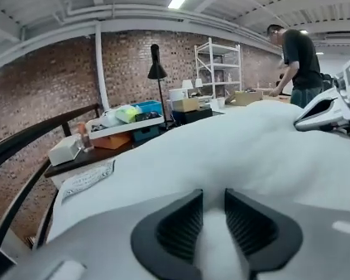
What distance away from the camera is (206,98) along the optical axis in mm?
2411

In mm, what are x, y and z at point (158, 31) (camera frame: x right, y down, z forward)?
(-519, -2393, 2301)

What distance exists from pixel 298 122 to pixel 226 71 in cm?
376.4

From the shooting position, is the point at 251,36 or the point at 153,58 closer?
the point at 153,58

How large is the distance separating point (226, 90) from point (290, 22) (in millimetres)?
3173

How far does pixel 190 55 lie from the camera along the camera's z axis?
271.2cm

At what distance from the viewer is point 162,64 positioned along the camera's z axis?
2.597m

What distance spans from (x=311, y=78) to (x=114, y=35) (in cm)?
331.9

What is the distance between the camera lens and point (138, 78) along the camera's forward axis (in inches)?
100.42

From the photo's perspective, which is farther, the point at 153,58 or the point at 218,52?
the point at 218,52

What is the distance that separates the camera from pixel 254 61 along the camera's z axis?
10.940ft

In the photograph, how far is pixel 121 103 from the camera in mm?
2602

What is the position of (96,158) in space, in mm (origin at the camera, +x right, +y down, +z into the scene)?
(-400, 97, 625)

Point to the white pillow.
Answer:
(257, 152)

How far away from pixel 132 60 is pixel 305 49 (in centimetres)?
288.3

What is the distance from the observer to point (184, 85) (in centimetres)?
217.9

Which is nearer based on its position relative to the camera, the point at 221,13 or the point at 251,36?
the point at 221,13

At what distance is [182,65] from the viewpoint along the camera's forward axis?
2.743 meters
